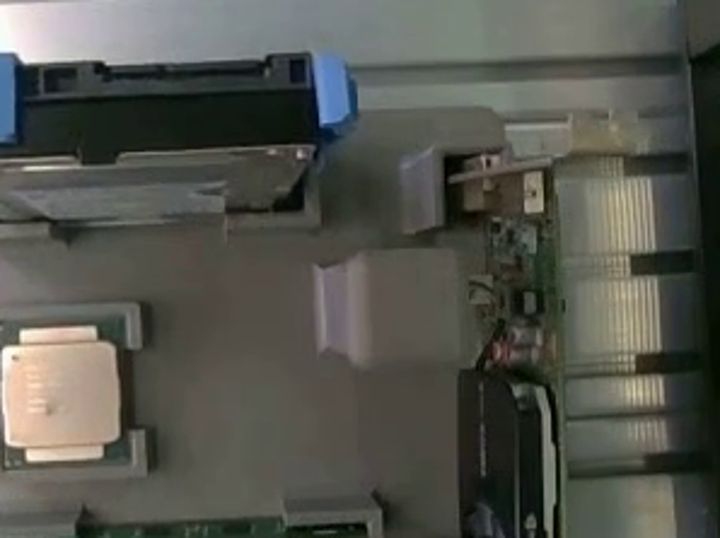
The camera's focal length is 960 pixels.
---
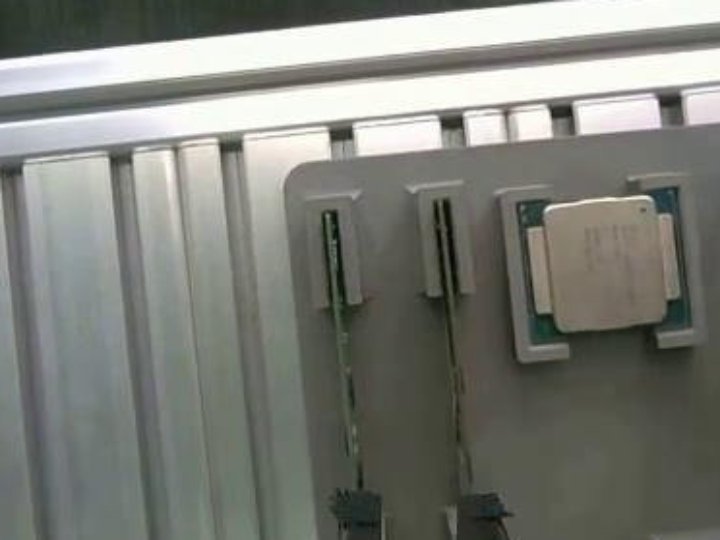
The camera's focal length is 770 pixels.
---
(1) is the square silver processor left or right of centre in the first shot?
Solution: left
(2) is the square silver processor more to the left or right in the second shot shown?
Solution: right
